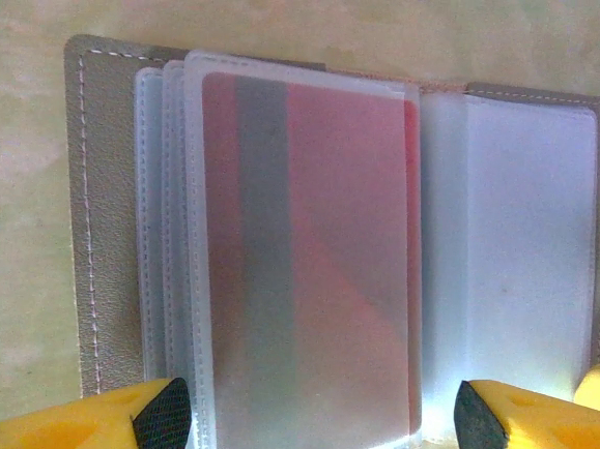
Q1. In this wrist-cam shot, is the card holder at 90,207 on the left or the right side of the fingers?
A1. left

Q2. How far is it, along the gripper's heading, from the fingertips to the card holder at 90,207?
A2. 1.2 cm

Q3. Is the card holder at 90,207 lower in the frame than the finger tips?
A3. no

